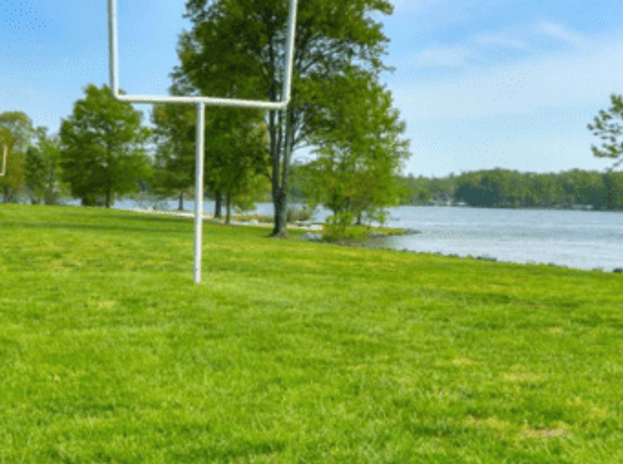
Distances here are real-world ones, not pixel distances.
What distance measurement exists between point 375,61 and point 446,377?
25.0m

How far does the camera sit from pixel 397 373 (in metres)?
6.58

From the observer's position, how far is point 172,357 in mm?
6643

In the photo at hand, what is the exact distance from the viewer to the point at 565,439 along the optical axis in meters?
5.02

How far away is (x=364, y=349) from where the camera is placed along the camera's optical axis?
753 cm

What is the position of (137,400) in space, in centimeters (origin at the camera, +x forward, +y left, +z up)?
(524, 141, -135)

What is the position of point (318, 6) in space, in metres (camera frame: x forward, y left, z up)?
(27.62, -0.20, 9.57)

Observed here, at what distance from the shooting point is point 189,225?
107ft

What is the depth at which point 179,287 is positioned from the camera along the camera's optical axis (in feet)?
36.0

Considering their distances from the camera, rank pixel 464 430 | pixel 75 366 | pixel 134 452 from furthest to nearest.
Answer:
pixel 75 366, pixel 464 430, pixel 134 452

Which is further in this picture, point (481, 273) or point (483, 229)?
point (483, 229)

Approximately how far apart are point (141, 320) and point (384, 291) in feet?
16.7

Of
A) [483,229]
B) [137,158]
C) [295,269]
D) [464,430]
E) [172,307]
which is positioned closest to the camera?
[464,430]

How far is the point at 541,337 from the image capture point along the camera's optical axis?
347 inches

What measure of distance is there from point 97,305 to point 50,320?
1093mm

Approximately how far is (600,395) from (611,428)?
905 millimetres

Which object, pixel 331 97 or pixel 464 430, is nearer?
pixel 464 430

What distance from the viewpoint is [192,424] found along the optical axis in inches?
189

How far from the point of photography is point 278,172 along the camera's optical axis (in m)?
28.7

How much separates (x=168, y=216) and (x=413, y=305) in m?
33.5

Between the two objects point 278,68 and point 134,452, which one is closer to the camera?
point 134,452

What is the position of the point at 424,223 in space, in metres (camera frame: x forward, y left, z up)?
(83.39, -13.01, 1.26)

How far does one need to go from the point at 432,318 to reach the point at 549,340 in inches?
61.5
